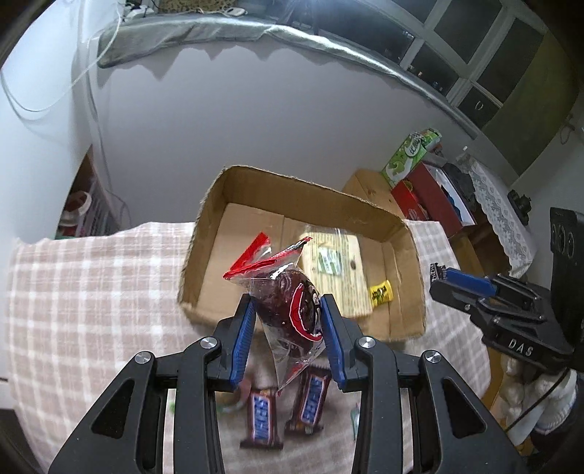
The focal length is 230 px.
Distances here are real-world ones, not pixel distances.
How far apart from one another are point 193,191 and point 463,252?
124.1cm

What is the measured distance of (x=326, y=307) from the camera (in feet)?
0.352

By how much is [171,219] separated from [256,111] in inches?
22.06

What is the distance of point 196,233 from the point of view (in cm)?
19.1

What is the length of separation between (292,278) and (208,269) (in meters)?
0.148

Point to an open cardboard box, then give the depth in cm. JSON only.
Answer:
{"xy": [292, 182], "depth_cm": 26.1}

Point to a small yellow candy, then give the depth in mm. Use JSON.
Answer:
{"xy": [381, 292], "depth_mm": 273}

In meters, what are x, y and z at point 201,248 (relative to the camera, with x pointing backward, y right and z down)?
(-0.210, -0.085, 0.007)

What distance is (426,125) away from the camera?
0.697 m

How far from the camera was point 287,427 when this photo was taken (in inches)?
6.59

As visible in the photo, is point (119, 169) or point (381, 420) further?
point (119, 169)

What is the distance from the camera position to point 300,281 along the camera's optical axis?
11.9 centimetres

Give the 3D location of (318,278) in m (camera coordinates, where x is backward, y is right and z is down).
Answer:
(-0.234, 0.033, 0.038)

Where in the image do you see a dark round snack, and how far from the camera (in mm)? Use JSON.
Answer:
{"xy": [292, 308], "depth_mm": 112}

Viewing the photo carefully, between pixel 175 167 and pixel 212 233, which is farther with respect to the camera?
pixel 175 167

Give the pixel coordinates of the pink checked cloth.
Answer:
(91,292)

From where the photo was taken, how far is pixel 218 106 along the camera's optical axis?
1.635 feet

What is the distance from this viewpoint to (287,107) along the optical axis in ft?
1.826

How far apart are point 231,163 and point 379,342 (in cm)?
71.7

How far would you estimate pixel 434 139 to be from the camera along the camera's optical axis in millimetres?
686

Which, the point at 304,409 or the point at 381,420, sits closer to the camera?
the point at 381,420
